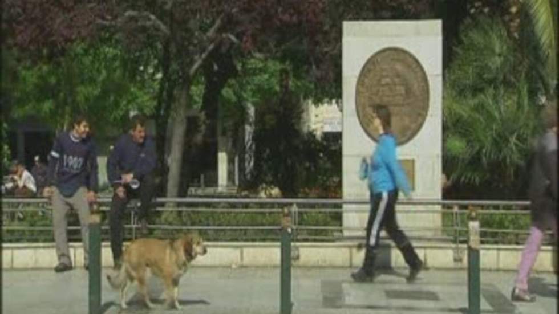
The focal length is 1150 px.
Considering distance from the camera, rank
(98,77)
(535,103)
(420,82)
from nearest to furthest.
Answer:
1. (420,82)
2. (535,103)
3. (98,77)

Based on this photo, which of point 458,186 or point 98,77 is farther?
point 98,77

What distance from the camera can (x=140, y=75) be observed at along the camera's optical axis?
28234mm

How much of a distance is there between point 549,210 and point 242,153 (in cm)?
1837

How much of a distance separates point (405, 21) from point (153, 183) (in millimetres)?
3891

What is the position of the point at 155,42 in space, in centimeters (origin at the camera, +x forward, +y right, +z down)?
(1944, -209, -193)

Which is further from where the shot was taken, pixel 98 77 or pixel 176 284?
pixel 98 77

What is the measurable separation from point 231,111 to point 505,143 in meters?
22.7

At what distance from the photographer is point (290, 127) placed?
78.6 ft

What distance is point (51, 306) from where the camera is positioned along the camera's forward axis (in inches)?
436

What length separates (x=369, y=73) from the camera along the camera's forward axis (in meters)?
14.5

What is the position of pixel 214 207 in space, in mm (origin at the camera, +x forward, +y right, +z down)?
(14727, -826, 648)

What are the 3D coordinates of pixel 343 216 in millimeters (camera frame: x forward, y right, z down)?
(14594, 811, 757)

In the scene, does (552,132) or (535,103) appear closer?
(552,132)

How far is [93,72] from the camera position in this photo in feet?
106

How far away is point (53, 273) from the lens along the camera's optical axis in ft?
44.4

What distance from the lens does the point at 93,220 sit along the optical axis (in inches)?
405

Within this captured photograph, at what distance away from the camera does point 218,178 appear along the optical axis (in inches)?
1945

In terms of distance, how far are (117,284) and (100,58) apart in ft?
65.3

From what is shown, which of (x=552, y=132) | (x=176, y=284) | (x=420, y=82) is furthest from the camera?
(x=420, y=82)

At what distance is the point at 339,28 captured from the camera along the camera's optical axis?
1688 centimetres

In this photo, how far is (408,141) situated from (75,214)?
14.2 ft

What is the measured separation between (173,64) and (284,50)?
9.91 feet
